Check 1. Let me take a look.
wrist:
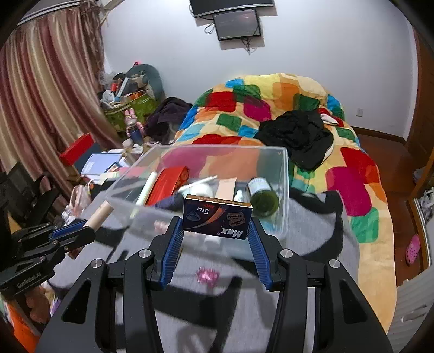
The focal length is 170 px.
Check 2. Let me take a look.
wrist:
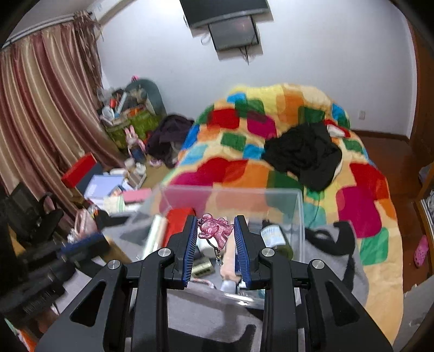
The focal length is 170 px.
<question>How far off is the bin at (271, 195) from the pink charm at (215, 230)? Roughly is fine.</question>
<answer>14 cm</answer>
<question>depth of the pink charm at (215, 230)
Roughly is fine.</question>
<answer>13 cm</answer>
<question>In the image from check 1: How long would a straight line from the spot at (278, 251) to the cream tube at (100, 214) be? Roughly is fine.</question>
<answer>17 cm</answer>
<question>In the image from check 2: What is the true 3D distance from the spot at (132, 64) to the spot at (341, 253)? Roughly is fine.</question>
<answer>222 cm</answer>
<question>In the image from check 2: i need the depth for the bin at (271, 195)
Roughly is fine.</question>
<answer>24 cm</answer>
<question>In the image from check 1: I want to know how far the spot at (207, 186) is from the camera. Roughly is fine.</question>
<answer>26 cm</answer>
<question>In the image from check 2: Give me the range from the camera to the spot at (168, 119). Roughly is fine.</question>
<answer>103 cm</answer>
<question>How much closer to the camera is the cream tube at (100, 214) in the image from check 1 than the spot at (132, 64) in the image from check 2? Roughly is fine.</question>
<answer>129 cm</answer>
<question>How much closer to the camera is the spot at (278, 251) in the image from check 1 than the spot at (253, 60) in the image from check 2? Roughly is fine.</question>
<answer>113 cm</answer>
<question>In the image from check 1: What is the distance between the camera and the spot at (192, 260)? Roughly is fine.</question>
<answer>20 cm</answer>
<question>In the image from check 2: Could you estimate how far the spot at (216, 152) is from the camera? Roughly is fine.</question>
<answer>63 cm</answer>
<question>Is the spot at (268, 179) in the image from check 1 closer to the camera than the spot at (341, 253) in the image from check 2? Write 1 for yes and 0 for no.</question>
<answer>0</answer>
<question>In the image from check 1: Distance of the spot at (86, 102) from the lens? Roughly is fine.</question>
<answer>129 cm</answer>
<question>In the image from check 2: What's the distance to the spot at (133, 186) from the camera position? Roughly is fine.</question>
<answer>87 cm</answer>
